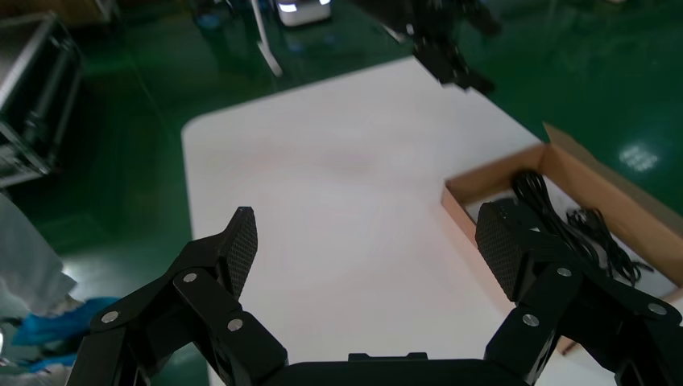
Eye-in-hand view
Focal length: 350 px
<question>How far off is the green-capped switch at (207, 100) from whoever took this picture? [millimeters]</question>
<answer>not in view</answer>
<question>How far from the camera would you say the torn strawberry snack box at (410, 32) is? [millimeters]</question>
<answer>not in frame</answer>
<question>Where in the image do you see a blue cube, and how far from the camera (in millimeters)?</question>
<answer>no blue cube in view</answer>
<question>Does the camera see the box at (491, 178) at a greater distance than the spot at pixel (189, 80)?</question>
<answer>no</answer>
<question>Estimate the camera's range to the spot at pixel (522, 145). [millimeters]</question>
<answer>645 millimeters</answer>
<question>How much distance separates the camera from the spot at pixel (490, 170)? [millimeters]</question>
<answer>542 millimeters</answer>
